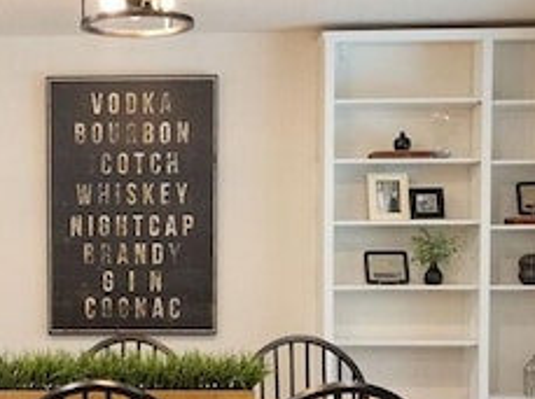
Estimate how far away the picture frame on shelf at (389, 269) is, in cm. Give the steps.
Edges: (363, 267), (410, 267)
Physical size: about 22.8 cm
Size in pixels = 410 - 363 = 47 px
Focal length: about 1110 px
Depth = focal length * physical size / size in pixels = 1110 * 22.8 / 47 = 538.5 cm
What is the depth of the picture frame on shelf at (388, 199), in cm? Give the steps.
Edges: (388, 173), (388, 220)
Physical size: about 22.7 cm
Size in pixels = 220 - 173 = 47 px
Depth = focal length * physical size / size in pixels = 1110 * 22.7 / 47 = 536.1 cm
